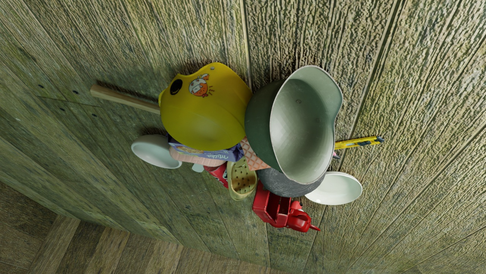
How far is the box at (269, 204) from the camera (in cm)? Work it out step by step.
Opposite edges: (259, 180), (285, 226)
Actual size ≈ 17.9 cm
Apparent size = √((285 − 259)² + (226 − 180)²) = 53 px
Focal length ≈ 350 px
Distance = focal length × actual size ÷ apparent size = 350 × 17.9 ÷ 53 = 118.2 cm
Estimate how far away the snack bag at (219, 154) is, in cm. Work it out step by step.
Opposite edges: (168, 143), (244, 153)
Actual size ≈ 20.8 cm
Apparent size = √((244 − 168)² + (153 − 143)²) = 77 px
Distance = focal length × actual size ÷ apparent size = 350 × 20.8 ÷ 77 = 94.5 cm
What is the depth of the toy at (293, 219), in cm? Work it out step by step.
Opposite edges: (269, 223), (320, 230)
Actual size ≈ 19.9 cm
Apparent size = √((320 − 269)² + (230 − 223)²) = 51 px
Distance = focal length × actual size ÷ apparent size = 350 × 19.9 ÷ 51 = 136.6 cm
